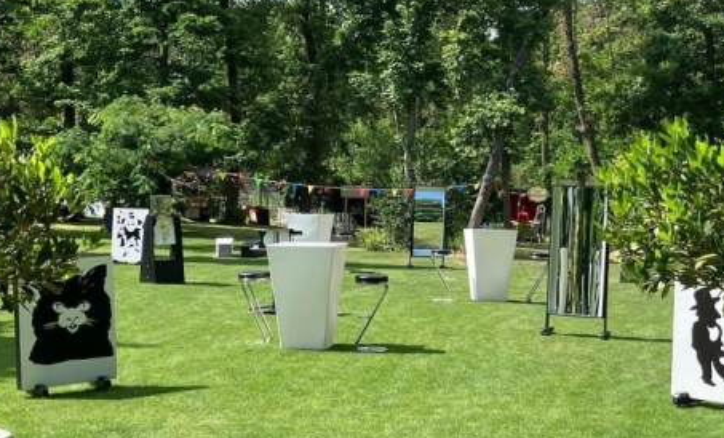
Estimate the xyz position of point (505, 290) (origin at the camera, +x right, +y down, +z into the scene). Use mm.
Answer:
(2292, 1133, 19033)

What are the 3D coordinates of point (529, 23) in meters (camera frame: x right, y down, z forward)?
(4.83, -5.64, 34.42)

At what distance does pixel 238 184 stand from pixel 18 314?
114ft

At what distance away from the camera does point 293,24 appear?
147ft

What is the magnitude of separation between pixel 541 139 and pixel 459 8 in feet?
42.3

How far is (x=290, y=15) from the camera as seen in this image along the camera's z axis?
44.5 m

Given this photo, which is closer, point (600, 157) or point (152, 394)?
point (152, 394)

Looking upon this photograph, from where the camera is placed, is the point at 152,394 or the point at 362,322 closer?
the point at 152,394

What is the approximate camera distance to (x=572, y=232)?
42.1ft

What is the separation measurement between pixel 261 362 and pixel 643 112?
2550 centimetres

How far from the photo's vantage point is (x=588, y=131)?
1578 inches

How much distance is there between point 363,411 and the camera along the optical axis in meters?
8.82

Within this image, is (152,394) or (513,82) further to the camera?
(513,82)

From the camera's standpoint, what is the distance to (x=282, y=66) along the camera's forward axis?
1717 inches

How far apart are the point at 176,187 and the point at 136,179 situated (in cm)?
730

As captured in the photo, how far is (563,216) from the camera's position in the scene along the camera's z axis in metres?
12.8

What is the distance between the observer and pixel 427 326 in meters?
14.8

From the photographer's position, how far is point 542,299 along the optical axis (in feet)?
64.5

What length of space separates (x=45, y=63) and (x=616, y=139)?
18636 mm

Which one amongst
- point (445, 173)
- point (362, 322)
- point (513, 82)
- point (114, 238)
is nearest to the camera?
point (362, 322)

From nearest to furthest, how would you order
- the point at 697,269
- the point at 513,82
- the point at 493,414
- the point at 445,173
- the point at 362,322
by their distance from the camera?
the point at 697,269 → the point at 493,414 → the point at 362,322 → the point at 513,82 → the point at 445,173

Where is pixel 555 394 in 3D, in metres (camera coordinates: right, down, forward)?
(1.59, 1.44, 9.82)

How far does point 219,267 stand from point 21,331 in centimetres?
1504
